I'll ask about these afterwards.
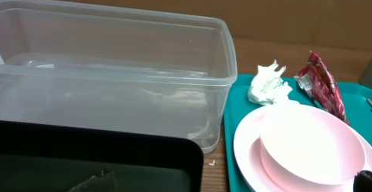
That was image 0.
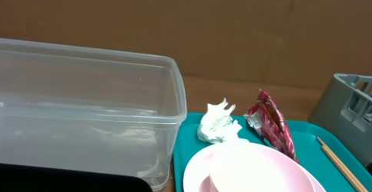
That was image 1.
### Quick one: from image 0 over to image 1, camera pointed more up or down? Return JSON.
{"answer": "up"}

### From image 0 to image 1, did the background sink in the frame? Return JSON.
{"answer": "yes"}

